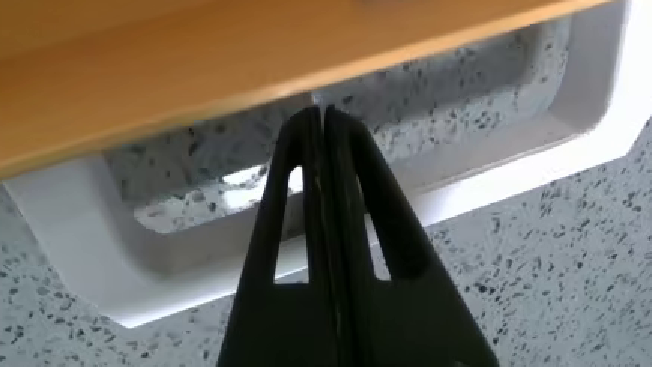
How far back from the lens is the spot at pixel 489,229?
180 millimeters.
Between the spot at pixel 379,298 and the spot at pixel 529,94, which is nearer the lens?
The spot at pixel 379,298.
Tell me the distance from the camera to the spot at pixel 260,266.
84 millimeters.
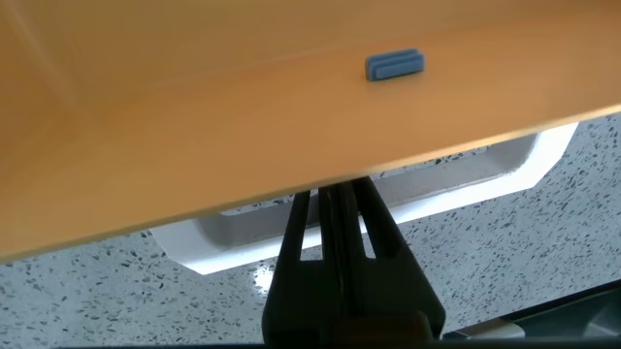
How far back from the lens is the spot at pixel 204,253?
116 millimeters.
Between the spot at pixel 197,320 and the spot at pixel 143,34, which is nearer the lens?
The spot at pixel 143,34.
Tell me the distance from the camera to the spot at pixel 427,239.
176 millimeters.
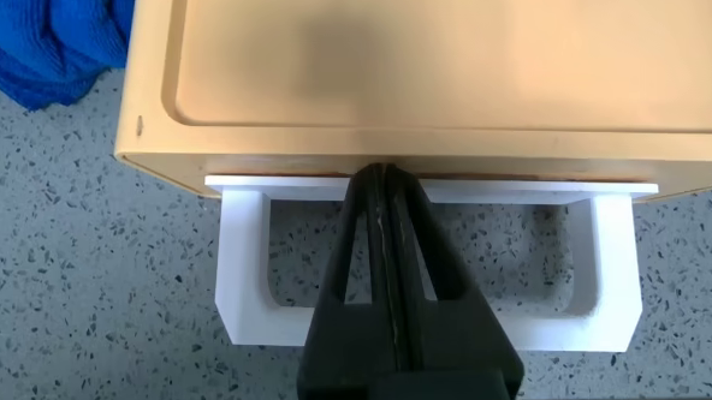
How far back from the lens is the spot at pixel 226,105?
110 millimeters.
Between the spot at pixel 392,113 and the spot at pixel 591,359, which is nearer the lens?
The spot at pixel 392,113.
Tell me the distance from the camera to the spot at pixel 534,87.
113 millimeters.
